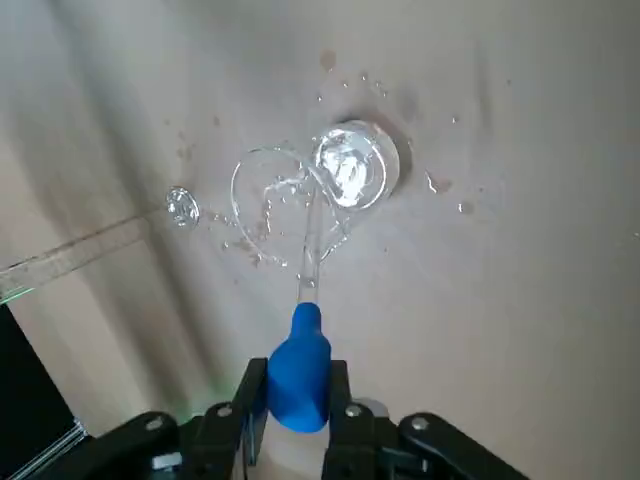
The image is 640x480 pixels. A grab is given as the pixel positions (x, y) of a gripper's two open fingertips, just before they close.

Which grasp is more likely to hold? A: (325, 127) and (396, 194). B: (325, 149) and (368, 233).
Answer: A

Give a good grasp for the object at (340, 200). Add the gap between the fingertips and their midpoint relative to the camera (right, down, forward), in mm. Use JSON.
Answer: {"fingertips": [[334, 121], [376, 210]], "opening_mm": 89, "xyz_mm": [31, -68, 351]}

